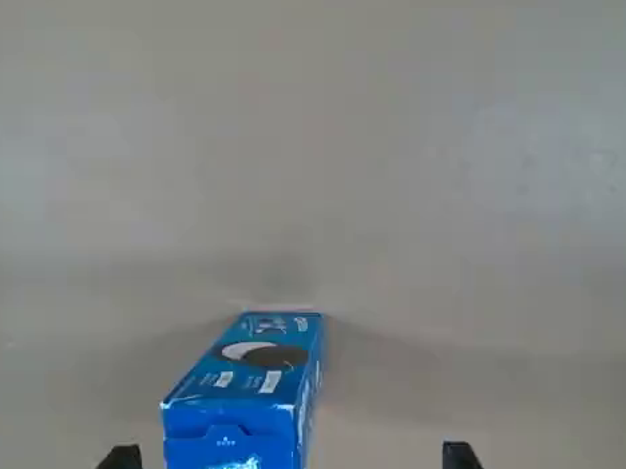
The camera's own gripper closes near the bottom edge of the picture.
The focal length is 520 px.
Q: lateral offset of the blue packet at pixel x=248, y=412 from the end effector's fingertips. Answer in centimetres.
Left by 2.6 cm.
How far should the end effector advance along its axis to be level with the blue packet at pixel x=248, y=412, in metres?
0.074 m.
